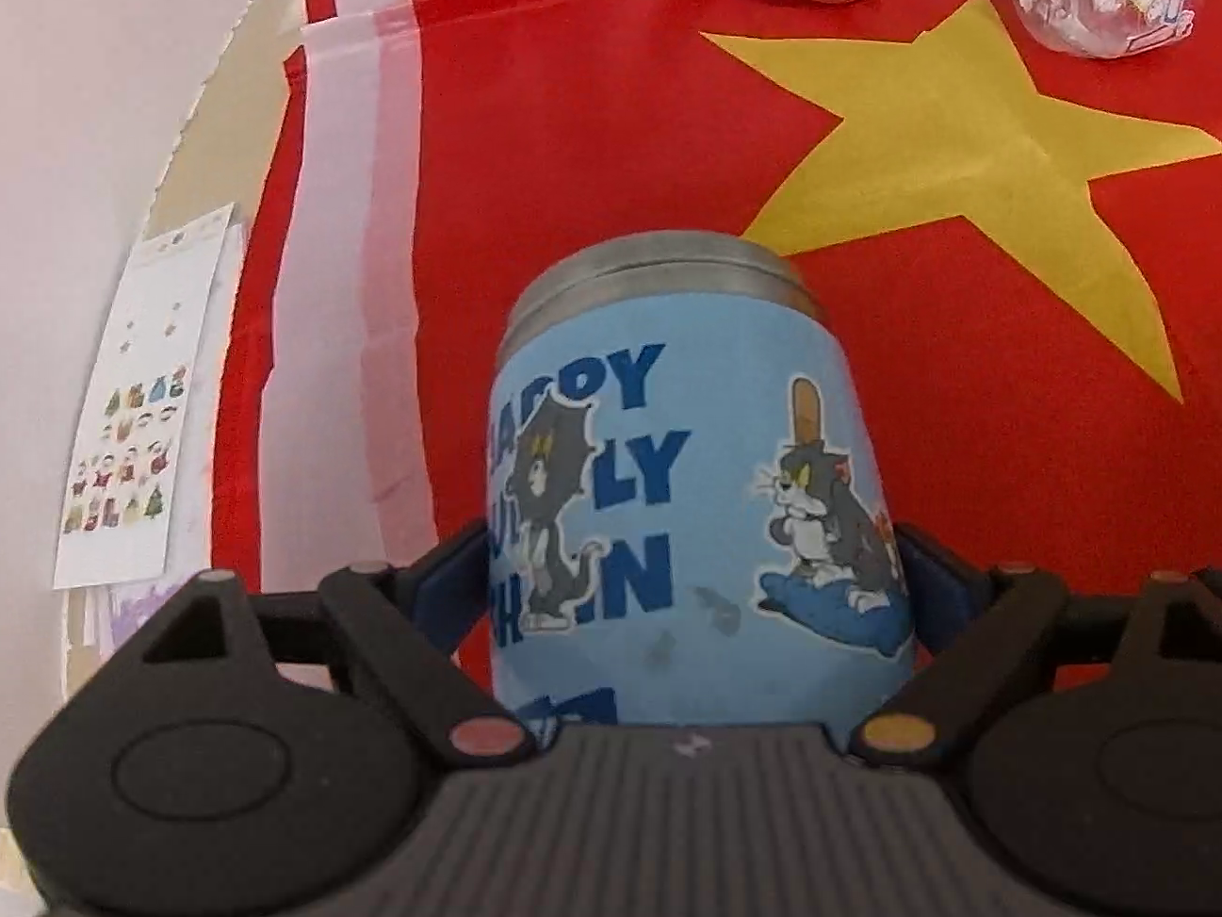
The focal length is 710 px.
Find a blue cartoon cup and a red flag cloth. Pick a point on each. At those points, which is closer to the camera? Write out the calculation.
Blue cartoon cup: at (697, 561), depth ≈ 9.6 cm
Red flag cloth: at (597, 89), depth ≈ 28.4 cm
Depths: 9.6 < 28.4
Answer: blue cartoon cup
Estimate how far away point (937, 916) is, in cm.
3.6
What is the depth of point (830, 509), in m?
0.106
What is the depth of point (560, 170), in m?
0.258
